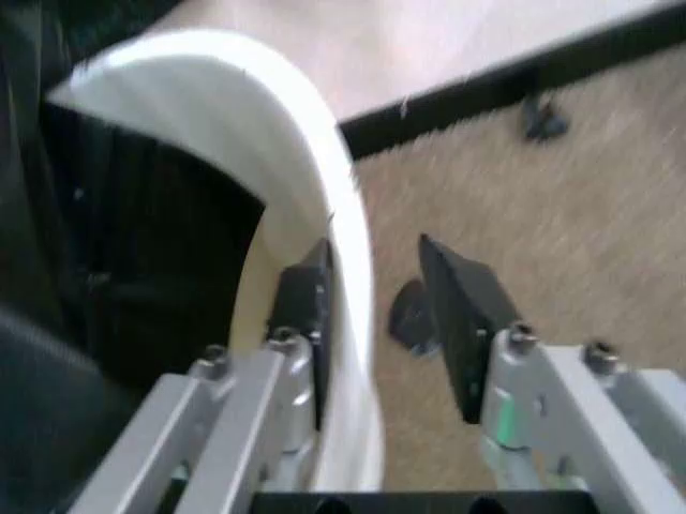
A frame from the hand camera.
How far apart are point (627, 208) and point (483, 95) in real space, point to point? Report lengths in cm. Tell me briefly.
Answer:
18.4 cm or so.
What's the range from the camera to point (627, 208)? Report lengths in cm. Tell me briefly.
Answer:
Estimated at 37.2 cm.
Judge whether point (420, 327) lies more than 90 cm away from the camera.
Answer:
no
